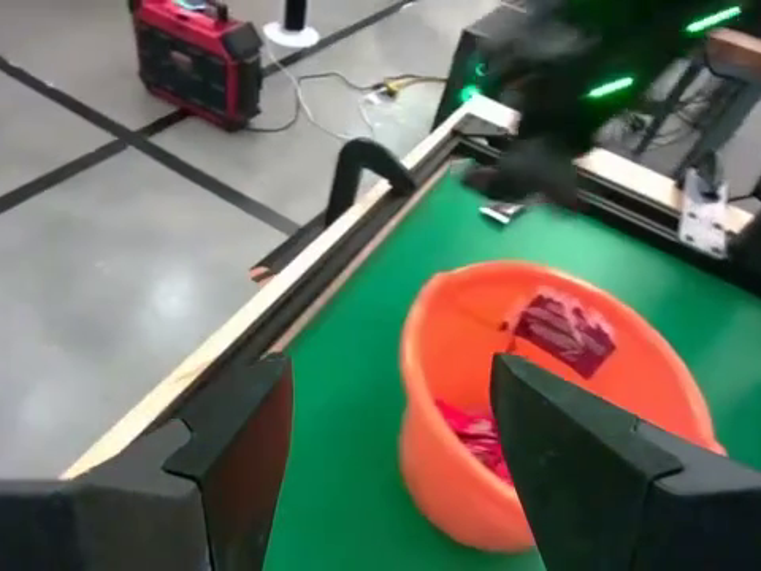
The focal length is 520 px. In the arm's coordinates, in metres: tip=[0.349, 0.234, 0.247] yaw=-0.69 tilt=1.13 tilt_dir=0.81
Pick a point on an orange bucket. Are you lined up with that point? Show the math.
Orange bucket: at (481, 303)
Going straight down, the gripper lands: below the picture
Error right in the picture ≈ 0.094 m
Error up in the picture ≈ 0.169 m
Picture right, in the arm's axes = (cos(yaw), sin(yaw)) = (cos(-0.69), sin(-0.69)) = (0.771, -0.637)
Picture up, in the arm's axes = (-sin(yaw), cos(yaw)) = (0.637, 0.771)
Move = error right × picture right + error up × picture up = 0.094 × (0.771, -0.637) + 0.169 × (0.637, 0.771) = (0.180, 0.070) m
New position = tip + move = (0.349, 0.234) + (0.180, 0.070) = (0.529, 0.304) m
Length of the move = √(0.180² + 0.070²) = 0.193 m
Lined up (within 0.02 m)? 0.193 ≥ 0.02, so no
